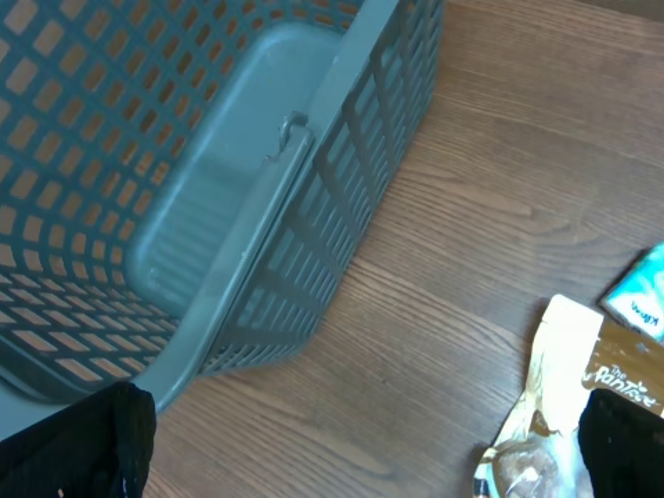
> how far is the surface at 497,422 from the surface at 433,305 in real life
In metres, please.
0.119 meters
> What's the depth of the surface at 257,389 in this frame? In metres, please.
0.455 meters
> Quick one: depth of the surface at 179,262? In metres, please.
0.489 meters
